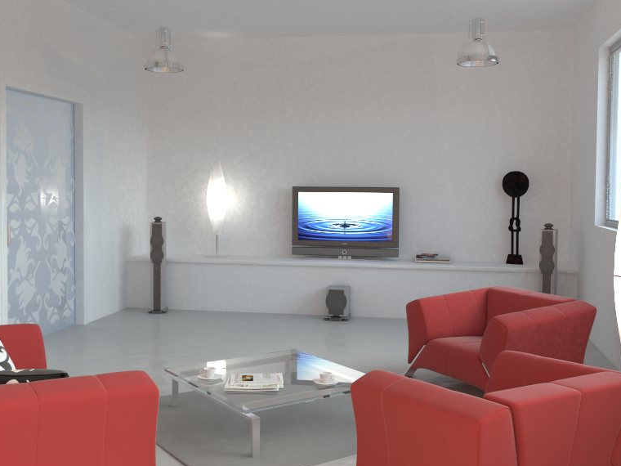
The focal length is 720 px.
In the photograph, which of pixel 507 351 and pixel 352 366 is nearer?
pixel 507 351

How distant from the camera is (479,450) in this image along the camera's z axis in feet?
9.22

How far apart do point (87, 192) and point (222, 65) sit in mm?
2575

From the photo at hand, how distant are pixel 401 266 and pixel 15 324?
196 inches

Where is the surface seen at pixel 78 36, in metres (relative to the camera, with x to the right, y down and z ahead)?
(-2.54, -2.16, 7.93)

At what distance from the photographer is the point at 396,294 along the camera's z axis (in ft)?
28.6

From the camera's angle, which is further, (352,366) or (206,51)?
(206,51)

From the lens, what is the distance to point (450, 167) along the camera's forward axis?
9.09m

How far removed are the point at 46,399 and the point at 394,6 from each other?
231 inches

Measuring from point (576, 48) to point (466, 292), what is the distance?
4104 millimetres

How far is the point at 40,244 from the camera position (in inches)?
294

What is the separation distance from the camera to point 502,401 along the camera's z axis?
2914 mm

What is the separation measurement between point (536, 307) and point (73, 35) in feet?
18.2

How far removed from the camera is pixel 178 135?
31.9ft

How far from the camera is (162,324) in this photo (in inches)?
323

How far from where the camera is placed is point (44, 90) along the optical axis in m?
7.25

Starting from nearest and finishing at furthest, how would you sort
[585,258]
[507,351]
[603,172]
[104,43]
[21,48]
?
[507,351] → [21,48] → [603,172] → [585,258] → [104,43]

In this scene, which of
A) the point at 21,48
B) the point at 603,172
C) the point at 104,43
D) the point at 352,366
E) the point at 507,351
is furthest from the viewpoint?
the point at 104,43

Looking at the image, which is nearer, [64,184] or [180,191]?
[64,184]

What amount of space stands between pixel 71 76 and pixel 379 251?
414cm

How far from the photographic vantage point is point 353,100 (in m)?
9.26

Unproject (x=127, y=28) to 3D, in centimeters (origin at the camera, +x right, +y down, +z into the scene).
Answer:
(-226, -252, 890)

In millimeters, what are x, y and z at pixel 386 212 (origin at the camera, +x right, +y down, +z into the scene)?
(943, -261, 9025)
